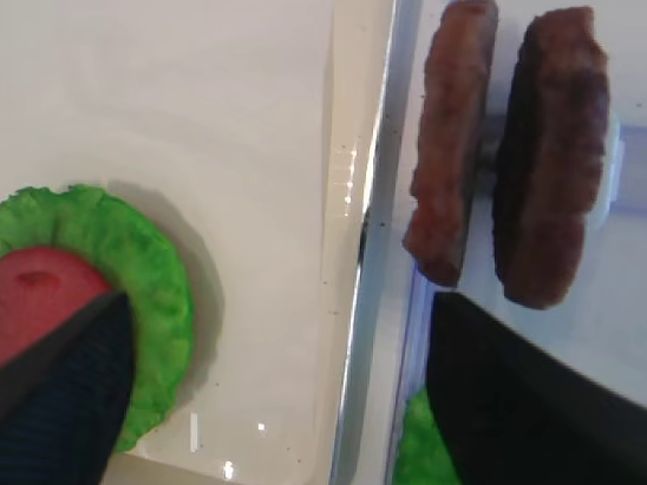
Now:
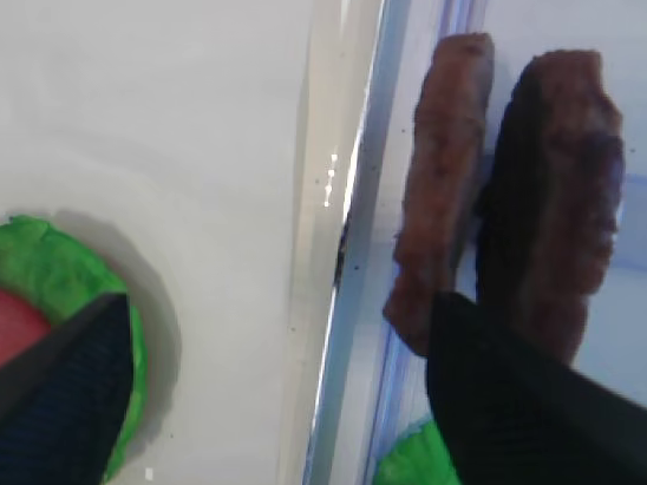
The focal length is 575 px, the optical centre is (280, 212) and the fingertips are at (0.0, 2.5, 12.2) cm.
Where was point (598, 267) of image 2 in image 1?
[589, 187]
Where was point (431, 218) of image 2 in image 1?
[441, 153]
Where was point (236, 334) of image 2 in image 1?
[274, 288]
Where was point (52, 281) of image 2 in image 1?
[107, 241]
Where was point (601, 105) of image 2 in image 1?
[588, 48]
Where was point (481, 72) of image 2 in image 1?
[483, 28]
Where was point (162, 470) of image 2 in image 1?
[208, 416]
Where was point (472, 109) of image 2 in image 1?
[475, 58]
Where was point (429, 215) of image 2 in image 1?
[440, 151]
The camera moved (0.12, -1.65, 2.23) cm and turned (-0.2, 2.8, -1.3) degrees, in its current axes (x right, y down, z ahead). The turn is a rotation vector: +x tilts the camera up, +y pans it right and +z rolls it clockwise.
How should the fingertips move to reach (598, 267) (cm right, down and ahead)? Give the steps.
In image 1: (589, 187)
Lens distortion: small
With the camera's turn undone = (589, 187) rotated by (0.2, -2.8, 1.3) degrees = (554, 192)
Parallax in y = 192 - 267 = -75 px
Pixels from centre = 192 - 212 = -20 px
Depth = (focal length × move down - pixels from centre × move ahead) / parallax = (575 × (-1.65) - (-20) × 2.23) / (-75) = (-948.75 - (-44.6)) / (-75) = -904.15 / (-75) = 12.1 cm
Right of the camera = (x - centre x) × depth / focal length = (598 - 280) × 12.1 / 575 = 6.7 cm
Down from the camera = (y - centre y) × depth / focal length = (267 - 212) × 12.1 / 575 = 1.2 cm
Offset = (right, down, depth) - fingertips = (6.7, 1.2, 12.1) - (0.0, 2.5, 12.2) = (6.7, -1.3, -0.1) cm
Would the fingertips close on that exact spot? no
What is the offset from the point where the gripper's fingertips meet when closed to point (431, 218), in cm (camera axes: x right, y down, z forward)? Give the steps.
In image 1: (441, 153)
Lens distortion: small
With the camera's turn undone = (441, 153) rotated by (0.2, -2.8, 1.3) degrees = (412, 155)
Parallax in y = 155 - 218 = -63 px
Pixels from centre = 155 - 212 = -57 px
Depth = (focal length × move down - pixels from centre × move ahead) / parallax = (575 × (-1.65) - (-57) × 2.23) / (-63) = (-948.75 - (-127.11)) / (-63) = -821.64 / (-63) = 13.0 cm
Right of the camera = (x - centre x) × depth / focal length = (431 - 280) × 13.0 / 575 = 3.4 cm
Down from the camera = (y - centre y) × depth / focal length = (218 - 212) × 13.0 / 575 = 0.1 cm
Offset = (right, down, depth) - fingertips = (3.4, 0.1, 13.0) - (0.0, 2.5, 12.2) = (3.4, -2.4, 0.8) cm
Would the fingertips close on that exact spot? no
